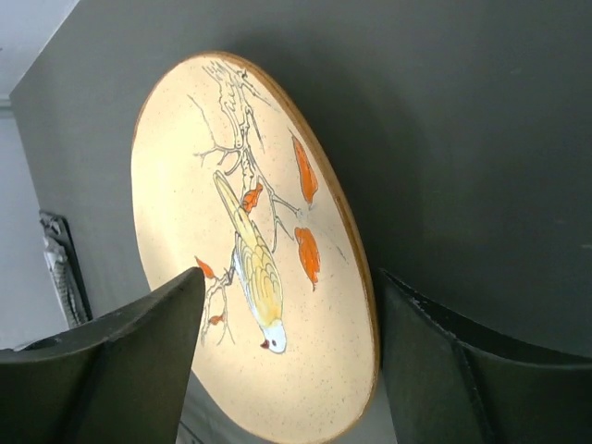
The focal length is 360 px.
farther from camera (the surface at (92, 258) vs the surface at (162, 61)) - the surface at (92, 258)
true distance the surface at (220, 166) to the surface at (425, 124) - 10.9 cm
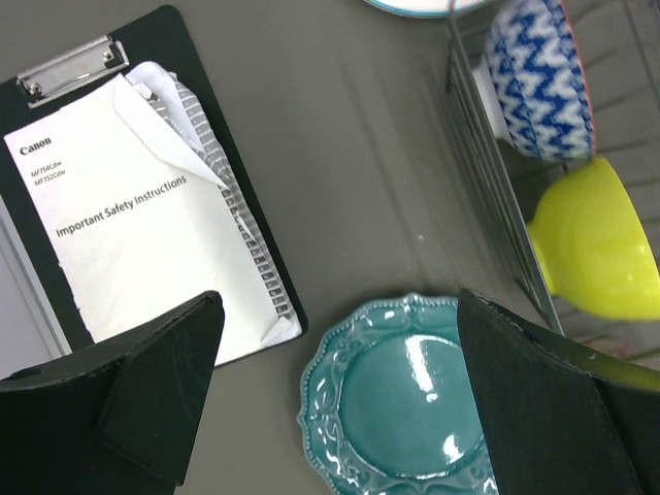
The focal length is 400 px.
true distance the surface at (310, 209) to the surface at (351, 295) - 8.3 cm
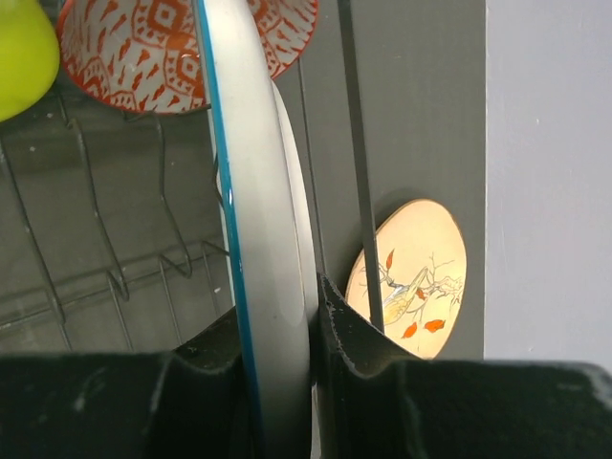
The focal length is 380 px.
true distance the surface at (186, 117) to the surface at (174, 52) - 4.7 cm
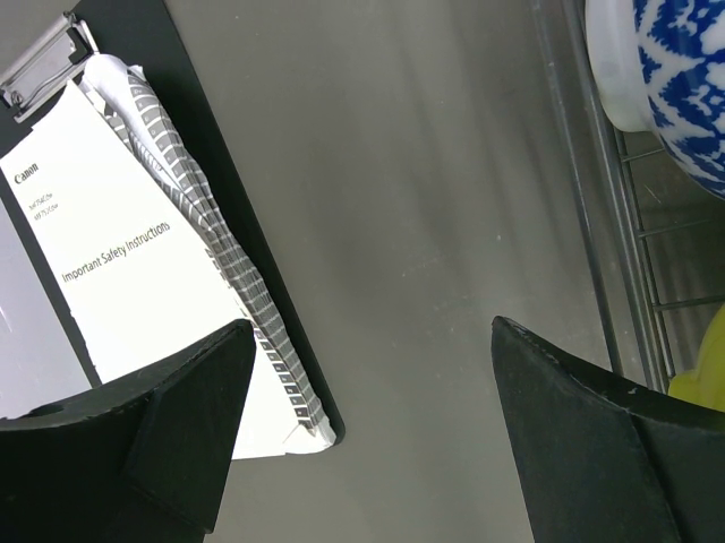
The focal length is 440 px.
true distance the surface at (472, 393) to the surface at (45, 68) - 33.3 cm
